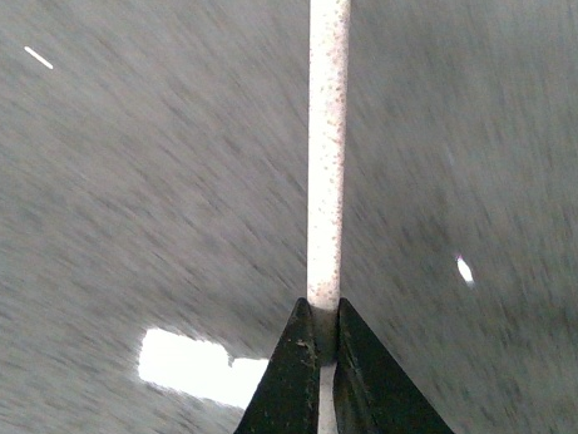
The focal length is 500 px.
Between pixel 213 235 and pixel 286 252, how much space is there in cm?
2.8

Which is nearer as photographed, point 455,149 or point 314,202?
point 314,202

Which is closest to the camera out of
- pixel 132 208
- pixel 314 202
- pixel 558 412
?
pixel 314 202

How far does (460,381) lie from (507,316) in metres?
0.026

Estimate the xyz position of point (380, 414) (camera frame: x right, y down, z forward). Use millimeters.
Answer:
(13, 28, 71)

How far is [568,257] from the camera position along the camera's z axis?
16.5 cm

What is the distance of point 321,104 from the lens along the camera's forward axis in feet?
0.268

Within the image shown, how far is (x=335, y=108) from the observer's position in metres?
0.082

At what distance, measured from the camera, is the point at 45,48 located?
20.4 centimetres

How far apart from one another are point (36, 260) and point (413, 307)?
144mm

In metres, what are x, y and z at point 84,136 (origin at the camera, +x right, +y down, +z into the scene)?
(-0.083, -0.033, 0.197)

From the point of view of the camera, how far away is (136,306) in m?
0.186

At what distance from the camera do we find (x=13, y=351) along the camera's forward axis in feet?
0.625

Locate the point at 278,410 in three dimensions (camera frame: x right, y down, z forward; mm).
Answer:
(-1, 27, 71)

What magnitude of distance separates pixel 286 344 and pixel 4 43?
0.199m

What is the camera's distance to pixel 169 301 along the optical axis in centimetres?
18.4

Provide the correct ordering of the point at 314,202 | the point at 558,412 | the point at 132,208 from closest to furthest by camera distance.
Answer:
the point at 314,202, the point at 558,412, the point at 132,208

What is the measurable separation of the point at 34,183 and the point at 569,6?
212 millimetres

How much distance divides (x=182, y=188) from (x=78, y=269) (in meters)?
0.052

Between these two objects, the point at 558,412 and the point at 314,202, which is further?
the point at 558,412

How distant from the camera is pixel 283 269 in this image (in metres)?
0.179

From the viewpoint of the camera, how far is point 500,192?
0.171 metres
